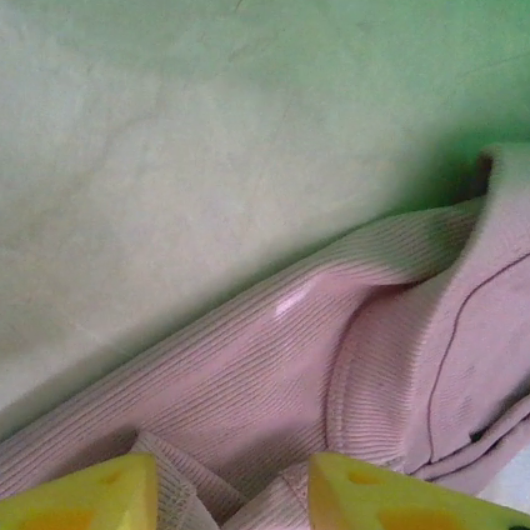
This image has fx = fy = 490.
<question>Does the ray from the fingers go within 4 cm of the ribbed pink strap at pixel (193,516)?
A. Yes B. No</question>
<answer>A</answer>
